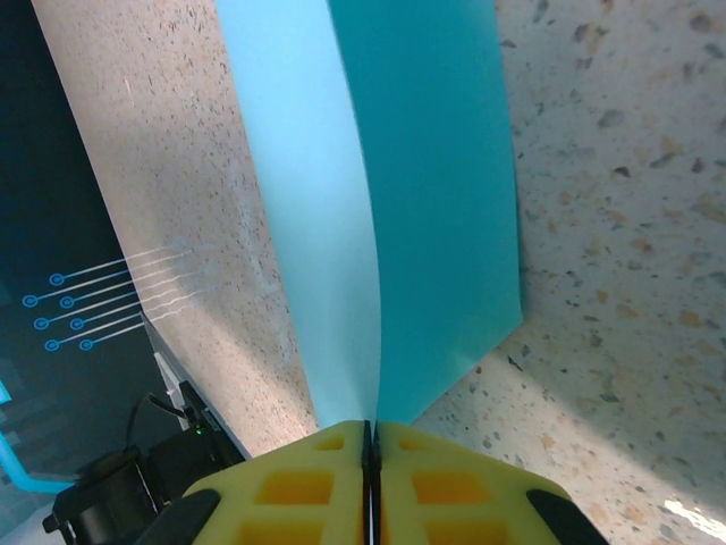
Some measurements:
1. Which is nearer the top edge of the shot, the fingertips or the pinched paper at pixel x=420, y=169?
The pinched paper at pixel x=420, y=169.
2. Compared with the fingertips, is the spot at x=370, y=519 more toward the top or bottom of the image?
Bottom.
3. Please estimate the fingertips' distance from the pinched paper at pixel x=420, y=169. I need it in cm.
Approximately 5.7 cm.
